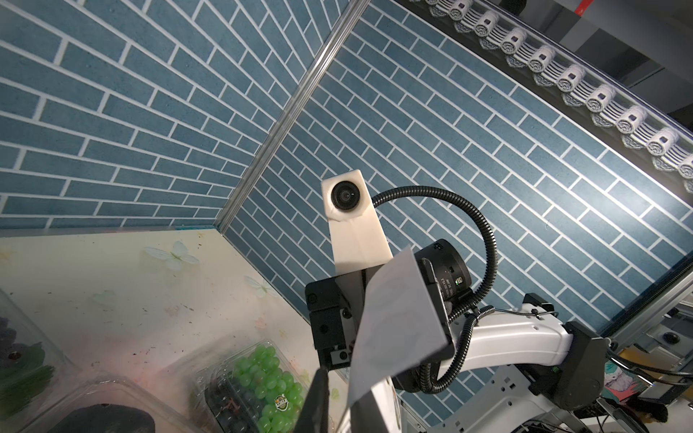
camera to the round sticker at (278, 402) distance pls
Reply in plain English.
The camera is separated from the round sticker at (278, 402) by 35.4 cm.
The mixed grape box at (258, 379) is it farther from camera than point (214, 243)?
No
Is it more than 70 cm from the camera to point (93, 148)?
No
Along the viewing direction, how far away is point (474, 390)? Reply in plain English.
Point (474, 390) has a depth from the camera of 6.1 cm.
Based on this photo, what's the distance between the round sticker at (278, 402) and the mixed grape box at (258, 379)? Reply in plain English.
A string stretched from the round sticker at (278, 402) to the mixed grape box at (258, 379) would measure 33.1 cm.
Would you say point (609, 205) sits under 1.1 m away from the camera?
Yes
